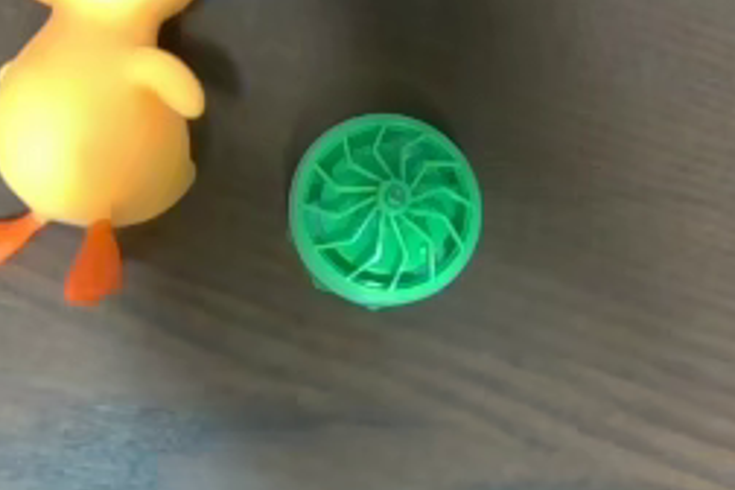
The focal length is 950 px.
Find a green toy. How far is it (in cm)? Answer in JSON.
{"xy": [386, 188], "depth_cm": 24.9}
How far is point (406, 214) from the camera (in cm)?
24.8
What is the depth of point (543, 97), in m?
0.289
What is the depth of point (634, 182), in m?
0.287
